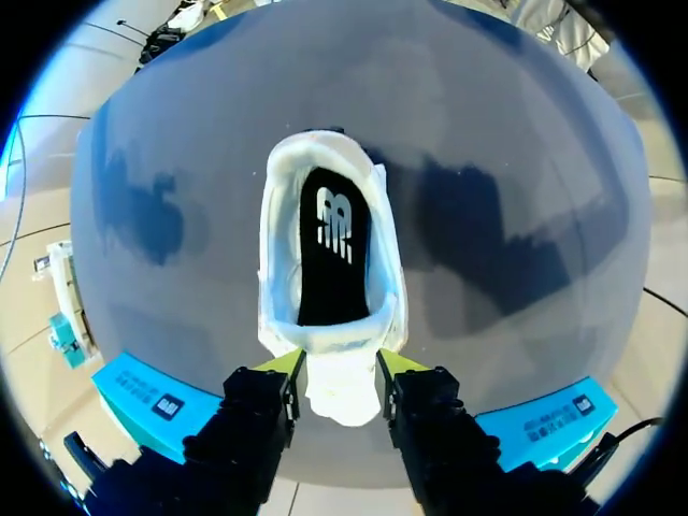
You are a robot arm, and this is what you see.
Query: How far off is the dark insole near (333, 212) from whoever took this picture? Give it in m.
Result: about 0.174 m
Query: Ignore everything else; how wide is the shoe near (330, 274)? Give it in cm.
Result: about 9.3 cm
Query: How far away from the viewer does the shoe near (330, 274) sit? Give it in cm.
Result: about 19.0 cm
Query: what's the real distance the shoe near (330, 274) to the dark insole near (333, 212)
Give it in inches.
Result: about 2.0 in
